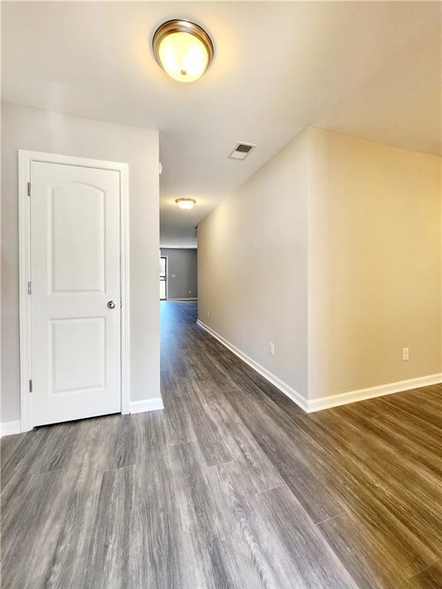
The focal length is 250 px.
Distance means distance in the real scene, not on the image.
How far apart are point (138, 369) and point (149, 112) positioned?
2085 millimetres

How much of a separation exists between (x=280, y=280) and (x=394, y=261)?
116 centimetres

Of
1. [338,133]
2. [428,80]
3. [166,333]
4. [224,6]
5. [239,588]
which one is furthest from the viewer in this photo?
[166,333]

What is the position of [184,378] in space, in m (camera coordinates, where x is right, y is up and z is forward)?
(-0.42, -0.98, 2.85)

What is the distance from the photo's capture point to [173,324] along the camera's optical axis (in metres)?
6.04

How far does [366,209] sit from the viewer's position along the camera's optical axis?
92.2 inches

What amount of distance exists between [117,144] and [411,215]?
293 cm

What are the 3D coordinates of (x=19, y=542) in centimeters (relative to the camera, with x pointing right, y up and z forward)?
(-88, -108, 107)

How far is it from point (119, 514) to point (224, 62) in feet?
8.27

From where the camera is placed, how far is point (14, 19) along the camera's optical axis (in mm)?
1225

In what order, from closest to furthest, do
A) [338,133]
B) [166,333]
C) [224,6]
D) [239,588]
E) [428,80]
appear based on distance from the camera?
1. [239,588]
2. [224,6]
3. [428,80]
4. [338,133]
5. [166,333]

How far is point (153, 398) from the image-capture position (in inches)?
86.1

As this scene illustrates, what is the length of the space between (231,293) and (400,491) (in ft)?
9.75

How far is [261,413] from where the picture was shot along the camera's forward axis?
2.12 meters

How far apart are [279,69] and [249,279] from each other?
215 centimetres

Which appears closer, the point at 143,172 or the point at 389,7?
the point at 389,7

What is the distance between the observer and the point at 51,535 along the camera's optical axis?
3.61 feet

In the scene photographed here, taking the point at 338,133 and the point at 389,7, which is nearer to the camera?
the point at 389,7

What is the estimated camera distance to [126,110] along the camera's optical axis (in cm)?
187

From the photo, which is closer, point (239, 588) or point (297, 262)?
point (239, 588)

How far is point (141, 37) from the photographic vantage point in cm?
132

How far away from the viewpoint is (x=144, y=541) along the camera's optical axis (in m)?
1.08

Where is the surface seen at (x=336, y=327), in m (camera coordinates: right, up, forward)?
(1.07, -0.30, 2.26)
